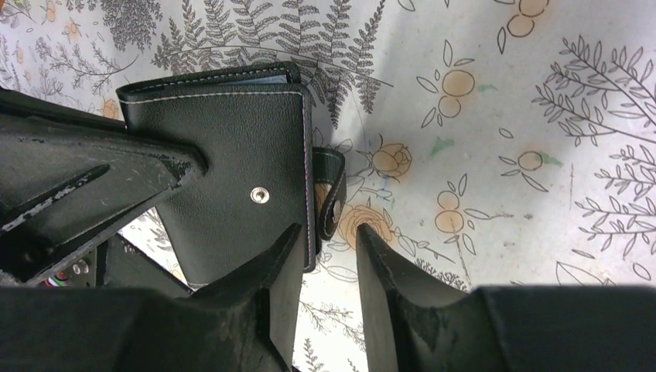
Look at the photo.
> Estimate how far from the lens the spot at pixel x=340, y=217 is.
about 17.7 cm
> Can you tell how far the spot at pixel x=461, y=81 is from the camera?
about 13.9 cm
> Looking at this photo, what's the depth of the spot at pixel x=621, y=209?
about 12.4 cm
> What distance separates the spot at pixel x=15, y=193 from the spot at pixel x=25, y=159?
about 1.4 cm
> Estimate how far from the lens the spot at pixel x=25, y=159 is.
about 12.0 cm
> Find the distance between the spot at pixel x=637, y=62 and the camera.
about 11.3 cm
